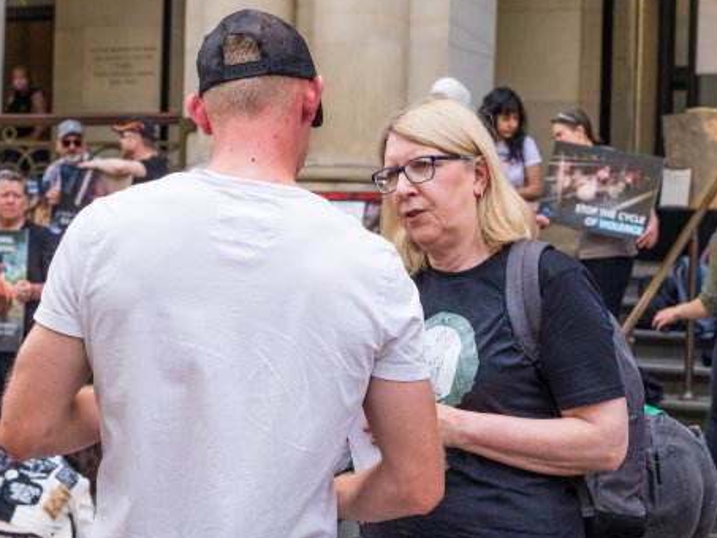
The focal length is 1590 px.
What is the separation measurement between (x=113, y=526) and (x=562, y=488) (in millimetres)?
1071

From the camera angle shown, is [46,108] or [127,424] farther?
[46,108]

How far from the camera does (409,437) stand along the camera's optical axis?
2534 millimetres

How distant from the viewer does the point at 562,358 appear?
3104 millimetres

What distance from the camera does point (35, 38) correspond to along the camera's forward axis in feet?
64.1

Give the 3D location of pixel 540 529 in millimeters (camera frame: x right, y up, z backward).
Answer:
(359, -513, -3127)

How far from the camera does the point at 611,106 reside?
15984 mm

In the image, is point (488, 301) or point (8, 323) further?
point (8, 323)

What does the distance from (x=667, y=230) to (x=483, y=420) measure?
1048 centimetres

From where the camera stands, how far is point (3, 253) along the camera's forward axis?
9481 mm

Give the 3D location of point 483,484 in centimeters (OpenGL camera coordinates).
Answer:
(25, -43, -314)

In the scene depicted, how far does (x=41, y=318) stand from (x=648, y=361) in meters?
8.52

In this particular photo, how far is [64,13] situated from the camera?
1894 cm

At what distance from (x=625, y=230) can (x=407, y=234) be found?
5.77 m

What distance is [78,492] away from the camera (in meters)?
6.49

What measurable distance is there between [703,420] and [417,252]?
21.6ft

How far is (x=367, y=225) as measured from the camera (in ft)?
35.8

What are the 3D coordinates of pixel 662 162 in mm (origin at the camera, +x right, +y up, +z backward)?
(1805, 635, -9437)

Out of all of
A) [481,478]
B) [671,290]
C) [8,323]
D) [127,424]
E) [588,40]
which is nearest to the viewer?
[127,424]

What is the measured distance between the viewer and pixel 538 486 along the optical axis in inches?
124

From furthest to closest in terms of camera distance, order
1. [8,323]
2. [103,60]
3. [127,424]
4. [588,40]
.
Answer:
[103,60] > [588,40] > [8,323] > [127,424]

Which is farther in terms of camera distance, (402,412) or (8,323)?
(8,323)

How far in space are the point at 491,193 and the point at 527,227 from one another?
0.35ft
